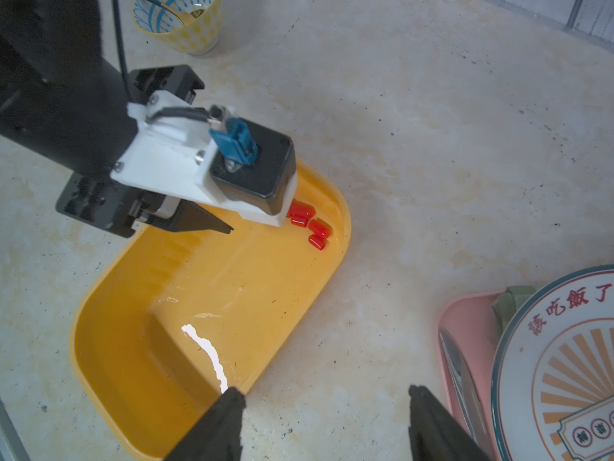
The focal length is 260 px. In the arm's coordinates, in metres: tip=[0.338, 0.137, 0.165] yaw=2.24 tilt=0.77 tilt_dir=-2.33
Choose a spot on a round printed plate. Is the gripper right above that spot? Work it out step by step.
Round printed plate: pixel (597, 375)
Spot straight below the gripper: (351, 353)
Gap right in the picture ≈ 0.190 m
Gap up in the picture ≈ -0.010 m
Picture right, in the arm's axes = (cos(yaw), sin(yaw)) = (cos(2.24), sin(2.24)) = (-0.620, 0.784)
Picture up, in the arm's axes = (-sin(yaw), cos(yaw)) = (-0.784, -0.620)
Move = gap right · picture right + gap up · picture up = 0.190 · (-0.620, 0.784) + (-0.010) · (-0.784, -0.620) = (-0.110, 0.155) m
New position = tip + move = (0.338, 0.137) + (-0.110, 0.155) = (0.228, 0.292) m
Length of the move = √((-0.110)² + 0.155²) = 0.190 m
Lined up (within 0.02 m)? 0.190 ≥ 0.02, so no
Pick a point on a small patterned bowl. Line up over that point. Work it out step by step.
Small patterned bowl: pixel (193, 39)
Spot straight below the gripper: (351, 353)
Gap right in the picture ≈ -0.192 m
Gap up in the picture ≈ 0.348 m
Picture right, in the arm's axes = (cos(yaw), sin(yaw)) = (cos(2.24), sin(2.24)) = (-0.620, 0.784)
Picture up, in the arm's axes = (-sin(yaw), cos(yaw)) = (-0.784, -0.620)
Move = gap right · picture right + gap up · picture up = -0.192 · (-0.620, 0.784) + 0.348 · (-0.784, -0.620) = (-0.154, -0.366) m
New position = tip + move = (0.338, 0.137) + (-0.154, -0.366) = (0.184, -0.229) m
Length of the move = √((-0.154)² + (-0.366)²) = 0.397 m
Lined up before moving (within 0.02 m)? 0.397 ≥ 0.02, so no
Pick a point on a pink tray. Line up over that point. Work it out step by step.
Pink tray: pixel (467, 320)
Spot straight below the gripper: (351, 353)
Gap right in the picture ≈ 0.104 m
Gap up in the picture ≈ 0.029 m
Picture right, in the arm's axes = (cos(yaw), sin(yaw)) = (cos(2.24), sin(2.24)) = (-0.620, 0.784)
Picture up, in the arm's axes = (-sin(yaw), cos(yaw)) = (-0.784, -0.620)
Move = gap right · picture right + gap up · picture up = 0.104 · (-0.620, 0.784) + 0.029 · (-0.784, -0.620) = (-0.087, 0.064) m
New position = tip + move = (0.338, 0.137) + (-0.087, 0.064) = (0.251, 0.201) m
Length of the move = √((-0.087)² + 0.064²) = 0.108 m
Lined up before moving (within 0.02 m)? 0.108 ≥ 0.02, so no
